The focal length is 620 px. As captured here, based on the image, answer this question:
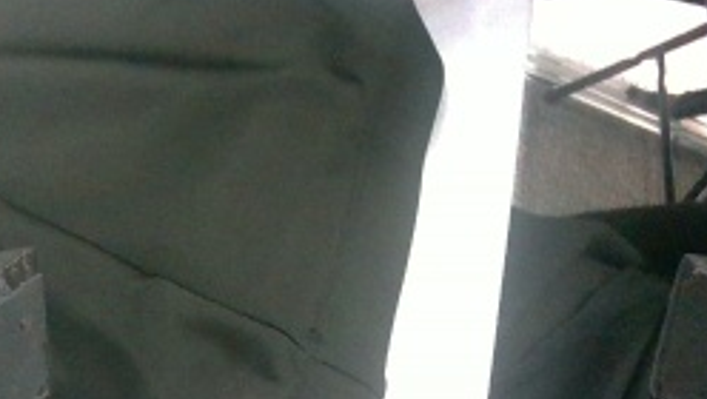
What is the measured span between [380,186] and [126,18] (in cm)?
10.1

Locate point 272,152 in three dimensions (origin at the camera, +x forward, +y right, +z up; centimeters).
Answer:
(19.3, -2.6, 1.4)

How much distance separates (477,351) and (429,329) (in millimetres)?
16

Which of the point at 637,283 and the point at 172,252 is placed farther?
the point at 637,283

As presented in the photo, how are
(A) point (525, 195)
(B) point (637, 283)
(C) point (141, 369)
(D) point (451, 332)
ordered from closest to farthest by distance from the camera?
(C) point (141, 369)
(D) point (451, 332)
(B) point (637, 283)
(A) point (525, 195)

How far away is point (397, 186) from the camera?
205 mm

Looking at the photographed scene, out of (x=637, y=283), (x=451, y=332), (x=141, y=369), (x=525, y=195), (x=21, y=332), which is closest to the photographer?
(x=21, y=332)

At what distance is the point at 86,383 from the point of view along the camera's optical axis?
0.137 metres

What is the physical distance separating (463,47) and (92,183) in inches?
6.51

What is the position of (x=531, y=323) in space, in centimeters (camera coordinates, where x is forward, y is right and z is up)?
(25.7, 7.2, -5.1)

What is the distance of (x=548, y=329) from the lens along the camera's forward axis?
0.258 m

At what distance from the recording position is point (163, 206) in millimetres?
168

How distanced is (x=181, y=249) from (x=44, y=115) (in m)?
0.060

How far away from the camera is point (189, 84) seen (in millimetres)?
196

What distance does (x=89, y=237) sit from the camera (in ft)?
0.505

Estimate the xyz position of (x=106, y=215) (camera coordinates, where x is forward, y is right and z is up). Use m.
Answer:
(0.159, -0.066, -0.004)

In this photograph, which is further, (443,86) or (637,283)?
(637,283)

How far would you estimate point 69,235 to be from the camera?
0.500 feet

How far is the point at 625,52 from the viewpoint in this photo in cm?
135.3

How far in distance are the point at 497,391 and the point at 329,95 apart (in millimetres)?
124

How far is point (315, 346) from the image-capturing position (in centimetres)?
15.7

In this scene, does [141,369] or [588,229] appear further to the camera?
[588,229]
